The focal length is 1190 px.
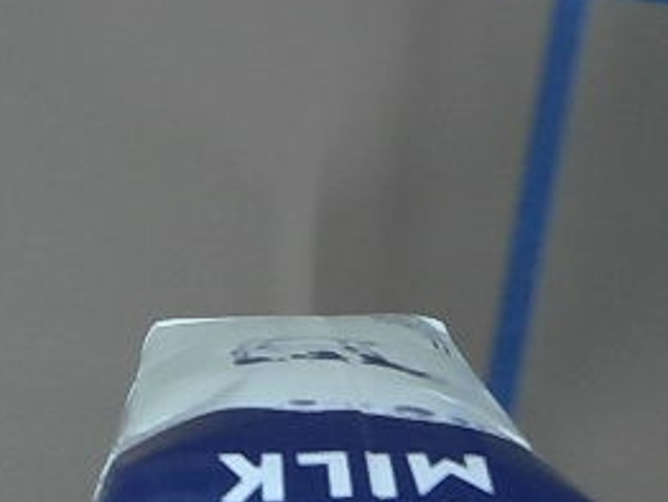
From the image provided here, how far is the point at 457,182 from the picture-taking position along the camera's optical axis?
0.353 meters

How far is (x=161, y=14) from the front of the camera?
34.4cm

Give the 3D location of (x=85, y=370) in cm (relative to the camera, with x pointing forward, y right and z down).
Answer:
(35.7, -7.4, 3.6)

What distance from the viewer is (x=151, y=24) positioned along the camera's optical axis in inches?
13.56

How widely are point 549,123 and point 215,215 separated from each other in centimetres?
10.3

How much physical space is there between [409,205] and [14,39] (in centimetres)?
12.7

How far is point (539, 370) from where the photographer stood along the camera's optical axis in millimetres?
361

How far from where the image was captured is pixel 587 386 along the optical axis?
0.362 m

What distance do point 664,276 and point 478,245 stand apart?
0.056m

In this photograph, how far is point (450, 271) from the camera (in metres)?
0.357

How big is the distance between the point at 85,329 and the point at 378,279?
89 millimetres

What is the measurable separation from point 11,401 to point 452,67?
0.165m

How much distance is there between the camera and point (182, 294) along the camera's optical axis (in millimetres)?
355

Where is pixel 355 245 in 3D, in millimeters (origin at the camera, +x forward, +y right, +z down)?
(355, 6, -2)

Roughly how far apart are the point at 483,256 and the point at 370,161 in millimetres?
44

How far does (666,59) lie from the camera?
0.351 metres

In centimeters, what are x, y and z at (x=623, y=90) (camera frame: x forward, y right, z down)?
(35.2, 8.6, -4.8)

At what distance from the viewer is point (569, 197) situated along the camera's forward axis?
0.355 m
